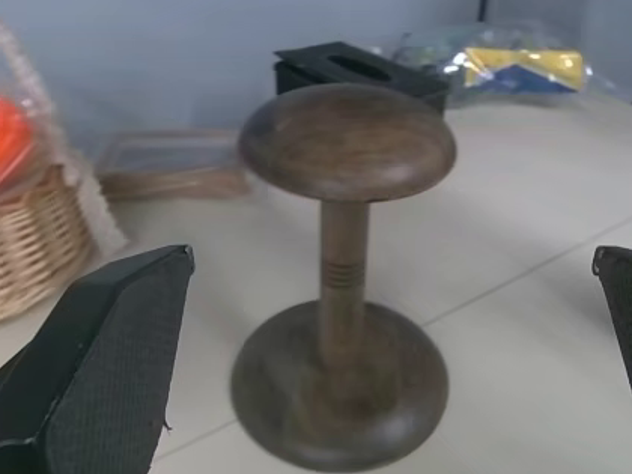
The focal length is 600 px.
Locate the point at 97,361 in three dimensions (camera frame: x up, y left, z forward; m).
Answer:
(-0.014, 0.025, 0.068)

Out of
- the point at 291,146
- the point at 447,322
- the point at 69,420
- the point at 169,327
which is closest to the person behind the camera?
the point at 69,420

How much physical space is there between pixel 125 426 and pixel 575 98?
912 millimetres

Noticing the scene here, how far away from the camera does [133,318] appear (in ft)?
0.260

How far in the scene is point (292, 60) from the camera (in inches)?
28.95

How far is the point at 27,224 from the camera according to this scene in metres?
0.468

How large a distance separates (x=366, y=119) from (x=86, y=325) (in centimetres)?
26.5

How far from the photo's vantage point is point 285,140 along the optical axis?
0.307 m

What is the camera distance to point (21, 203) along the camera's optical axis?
462mm

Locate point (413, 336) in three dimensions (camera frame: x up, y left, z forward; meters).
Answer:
(-0.076, -0.074, 0.452)

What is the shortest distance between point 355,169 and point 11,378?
0.237 m

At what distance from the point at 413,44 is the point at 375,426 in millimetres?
618

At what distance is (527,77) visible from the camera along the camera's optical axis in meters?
0.811

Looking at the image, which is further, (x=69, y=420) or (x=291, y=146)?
(x=291, y=146)

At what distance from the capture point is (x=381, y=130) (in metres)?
0.312

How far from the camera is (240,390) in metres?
0.429

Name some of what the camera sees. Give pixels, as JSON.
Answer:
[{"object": "dark turned-wood hat stand", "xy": [340, 307]}]
